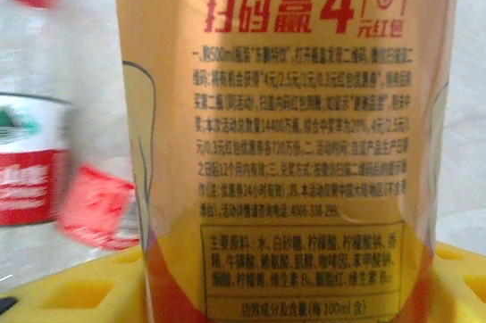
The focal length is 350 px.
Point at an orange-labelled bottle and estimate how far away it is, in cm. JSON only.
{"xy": [295, 134], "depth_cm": 5.5}
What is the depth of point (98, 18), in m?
0.305
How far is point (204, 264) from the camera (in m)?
0.058
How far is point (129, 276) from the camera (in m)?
0.071
